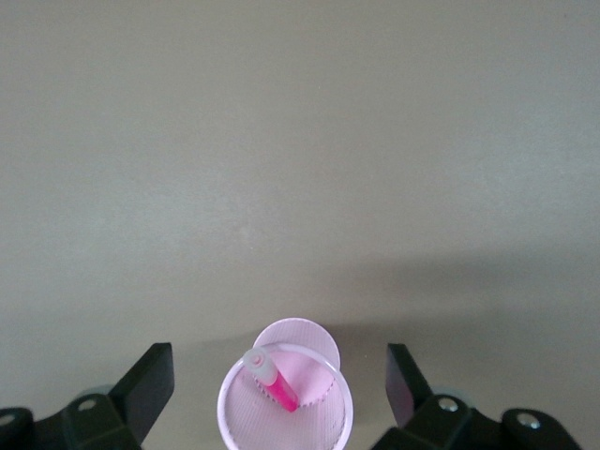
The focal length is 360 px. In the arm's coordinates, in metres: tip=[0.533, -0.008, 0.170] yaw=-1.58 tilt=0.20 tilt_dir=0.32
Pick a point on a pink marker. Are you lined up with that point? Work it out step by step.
Pink marker: pixel (259, 363)
Spot straight below the gripper: (304, 315)
Error right in the picture ≈ -0.022 m
Error up in the picture ≈ -0.015 m
Picture right, in the arm's axes = (cos(yaw), sin(yaw)) = (cos(-1.58), sin(-1.58)) = (-0.009, -1.000)
Picture up, in the arm's axes = (-sin(yaw), cos(yaw)) = (1.000, -0.009)
Move = error right × picture right + error up × picture up = -0.022 × (-0.009, -1.000) + (-0.015) × (1.000, -0.009) = (-0.015, 0.022) m
Target = tip + move = (0.533, -0.008) + (-0.015, 0.022) = (0.518, 0.014) m
Distance to move = √((-0.015)² + 0.022²) = 0.027 m
Lined up (within 0.02 m)? 0.027 ≥ 0.02, so no
